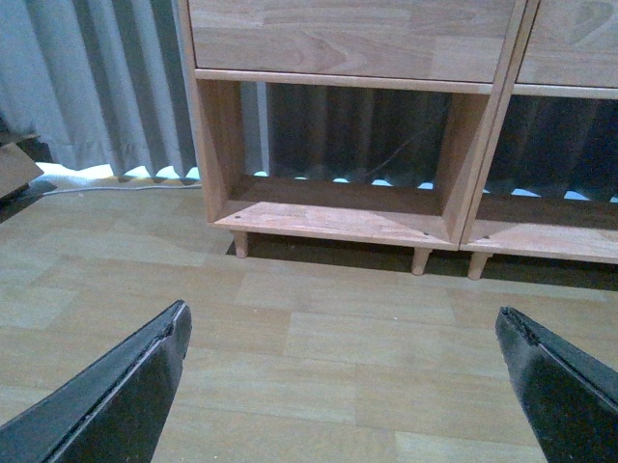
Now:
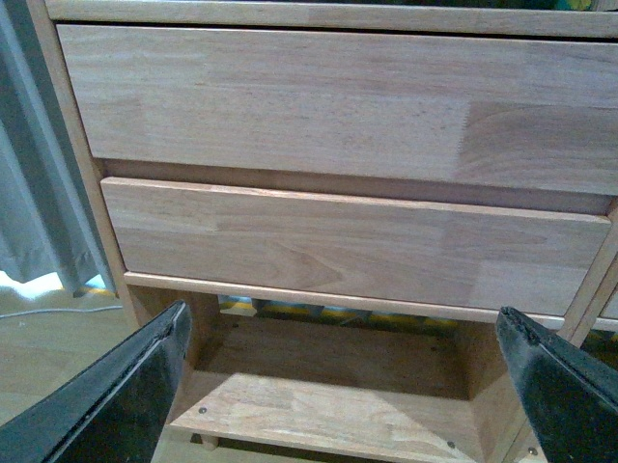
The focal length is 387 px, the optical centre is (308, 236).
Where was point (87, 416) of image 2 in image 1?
on the gripper
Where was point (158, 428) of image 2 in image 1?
on the gripper
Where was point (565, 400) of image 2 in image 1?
on the gripper
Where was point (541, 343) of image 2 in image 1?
on the gripper
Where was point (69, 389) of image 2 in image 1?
on the gripper
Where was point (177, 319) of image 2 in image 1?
on the gripper
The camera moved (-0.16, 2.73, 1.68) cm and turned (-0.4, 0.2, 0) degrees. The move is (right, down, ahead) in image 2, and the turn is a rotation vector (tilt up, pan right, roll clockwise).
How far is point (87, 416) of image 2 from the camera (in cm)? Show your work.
Same point in image 1: it moves with the camera, so can't triangulate
Depth by eye ≈ 6.2 cm
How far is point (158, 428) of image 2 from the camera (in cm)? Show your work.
Same point in image 1: it moves with the camera, so can't triangulate
Depth by eye ≈ 8.7 cm
